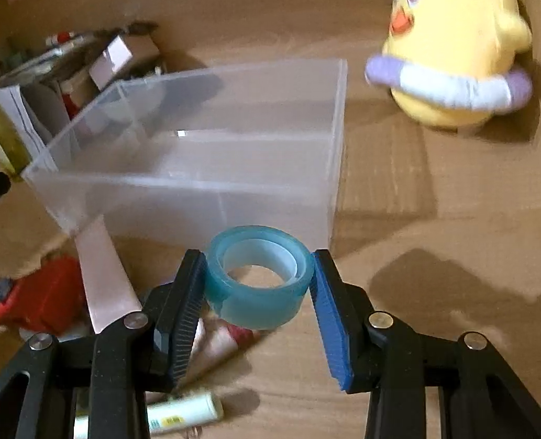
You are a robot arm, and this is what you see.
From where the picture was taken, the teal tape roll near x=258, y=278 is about 21.2 cm away.
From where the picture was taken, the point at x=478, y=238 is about 19.3 cm away.
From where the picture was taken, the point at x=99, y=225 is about 22.5 cm away.
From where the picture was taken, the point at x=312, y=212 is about 17.0 cm away.
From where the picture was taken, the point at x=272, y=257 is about 13.0 cm away.
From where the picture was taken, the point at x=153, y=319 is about 7.9 cm away.
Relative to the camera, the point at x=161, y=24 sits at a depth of 35.7 cm.
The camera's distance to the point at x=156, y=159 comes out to 33.2 cm.
